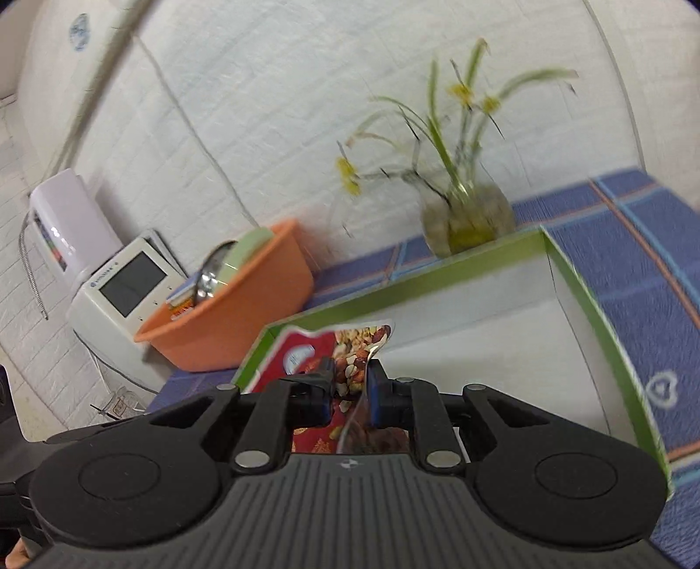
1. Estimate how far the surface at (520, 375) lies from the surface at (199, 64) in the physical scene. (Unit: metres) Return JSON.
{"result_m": 0.631}
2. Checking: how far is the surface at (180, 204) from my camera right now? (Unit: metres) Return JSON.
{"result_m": 0.630}
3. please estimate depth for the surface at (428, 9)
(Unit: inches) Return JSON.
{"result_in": 11.8}
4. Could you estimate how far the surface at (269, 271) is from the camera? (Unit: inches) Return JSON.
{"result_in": 17.0}
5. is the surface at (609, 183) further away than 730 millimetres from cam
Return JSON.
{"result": false}
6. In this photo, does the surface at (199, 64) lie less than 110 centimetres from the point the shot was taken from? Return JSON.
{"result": true}
